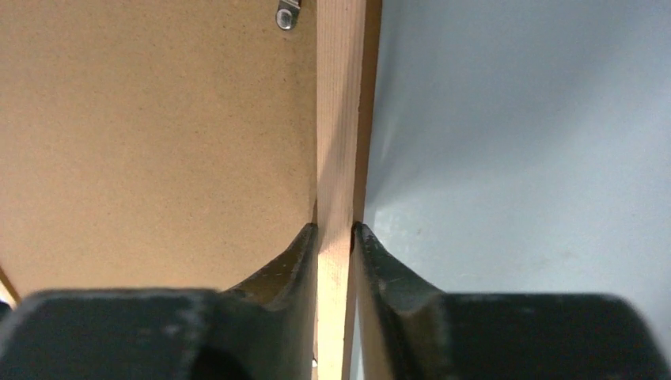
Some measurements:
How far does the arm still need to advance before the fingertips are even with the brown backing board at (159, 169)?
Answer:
37 mm
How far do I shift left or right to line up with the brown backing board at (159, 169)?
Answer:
91 mm to the left
